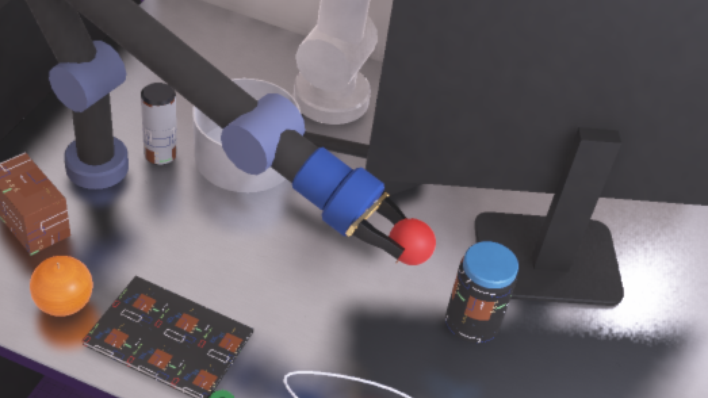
Quick one: depth of the can at (159, 123)?

The camera is 1.56 m from the can at (159, 123).

Quick one: depth of the box at (27, 203)?

The camera is 1.43 m from the box at (27, 203).

Quick one: depth of the spot at (626, 215)?

The camera is 1.66 m from the spot at (626, 215).

Quick one: depth of the jar at (482, 291)?

The camera is 1.36 m from the jar at (482, 291).

Quick one: depth of the spot at (659, 117)?

The camera is 1.36 m from the spot at (659, 117).

